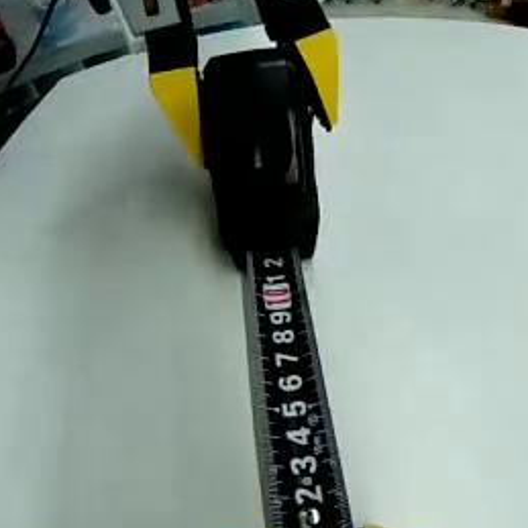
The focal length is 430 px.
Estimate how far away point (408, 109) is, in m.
0.298
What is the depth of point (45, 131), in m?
0.332
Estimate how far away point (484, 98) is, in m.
0.318
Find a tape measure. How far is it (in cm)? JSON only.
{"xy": [306, 504], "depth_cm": 11.9}
